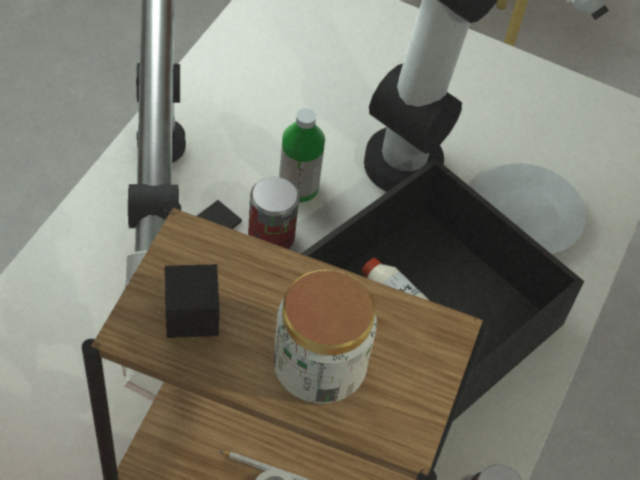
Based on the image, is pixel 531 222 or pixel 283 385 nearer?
pixel 283 385

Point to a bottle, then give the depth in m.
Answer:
[303, 154], 1.752 m

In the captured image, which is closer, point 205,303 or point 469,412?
point 205,303

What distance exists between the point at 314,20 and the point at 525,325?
77.9 cm

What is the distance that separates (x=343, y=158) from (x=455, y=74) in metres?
0.293

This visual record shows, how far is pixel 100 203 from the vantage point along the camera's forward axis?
1814 millimetres

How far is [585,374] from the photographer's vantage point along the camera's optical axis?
2.562 meters

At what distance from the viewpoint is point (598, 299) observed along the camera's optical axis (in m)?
1.786

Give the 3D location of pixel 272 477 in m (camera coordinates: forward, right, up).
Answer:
(1.233, -0.051, -0.256)

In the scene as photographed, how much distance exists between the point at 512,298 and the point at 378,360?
0.788 metres

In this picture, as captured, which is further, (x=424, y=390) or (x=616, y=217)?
(x=616, y=217)

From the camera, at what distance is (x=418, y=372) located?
1.018 meters

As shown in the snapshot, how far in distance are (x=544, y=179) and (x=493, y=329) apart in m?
0.310

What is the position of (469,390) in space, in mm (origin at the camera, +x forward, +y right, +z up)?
(1584, 207, -208)

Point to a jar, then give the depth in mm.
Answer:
(324, 336), 920 mm

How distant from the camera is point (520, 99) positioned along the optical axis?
79.74 inches

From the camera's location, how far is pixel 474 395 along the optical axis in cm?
162.8

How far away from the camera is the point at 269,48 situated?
6.717 feet

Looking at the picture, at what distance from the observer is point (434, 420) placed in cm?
99.1
